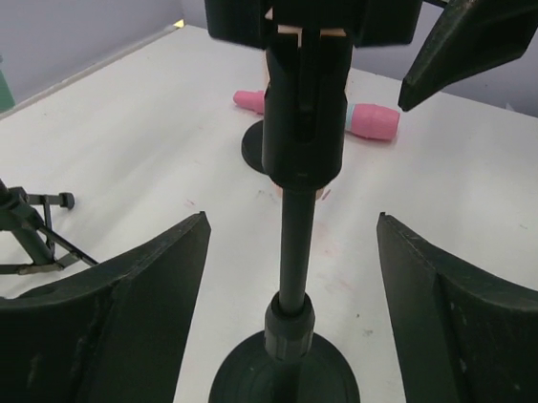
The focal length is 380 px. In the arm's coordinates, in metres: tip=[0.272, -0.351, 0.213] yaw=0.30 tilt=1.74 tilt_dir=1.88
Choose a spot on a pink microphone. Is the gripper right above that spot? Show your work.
Pink microphone: pixel (368, 120)
Where the gripper would land: (290, 401)
Offset right in the image ≈ 0.090 m
Offset up in the image ≈ 0.320 m
Image right, in the arm's axes = (cos(yaw), sin(yaw)) = (cos(0.30), sin(0.30)) = (0.955, 0.296)
Image up, in the arm's axes = (-sin(yaw), cos(yaw)) = (-0.296, 0.955)
Move = offset right × image right + offset up × image up = 0.090 × (0.955, 0.296) + 0.320 × (-0.296, 0.955) = (-0.009, 0.332) m
Goal = tip + move = (0.272, -0.351) + (-0.009, 0.332) = (0.263, -0.019) m
Distance to move = √((-0.009)² + 0.332²) = 0.332 m
Lined up (within 0.02 m)? 0.332 ≥ 0.02, so no
